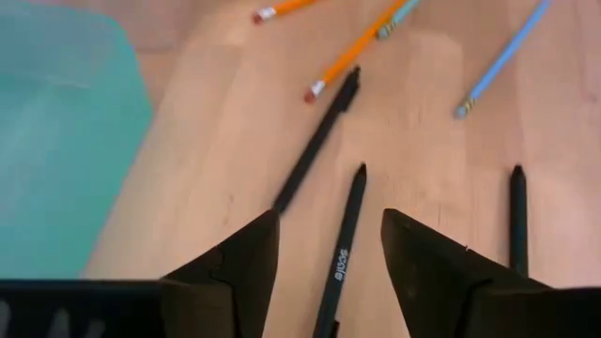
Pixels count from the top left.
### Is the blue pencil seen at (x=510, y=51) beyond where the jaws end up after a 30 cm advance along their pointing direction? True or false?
False.

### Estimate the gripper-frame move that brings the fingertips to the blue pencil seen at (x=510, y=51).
Right by 6.9 in, up by 2.6 in and forward by 7.6 in.

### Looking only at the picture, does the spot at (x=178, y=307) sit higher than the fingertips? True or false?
False.

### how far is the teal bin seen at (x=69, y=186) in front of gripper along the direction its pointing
1.9 in.

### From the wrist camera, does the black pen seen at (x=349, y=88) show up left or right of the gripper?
Right.

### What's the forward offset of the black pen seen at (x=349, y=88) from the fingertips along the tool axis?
6.0 in.

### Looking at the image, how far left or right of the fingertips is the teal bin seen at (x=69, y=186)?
Left by 5.2 in.

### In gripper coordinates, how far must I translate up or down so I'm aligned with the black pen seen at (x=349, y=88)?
Up by 1.4 in.

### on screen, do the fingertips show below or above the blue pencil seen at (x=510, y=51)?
Below.

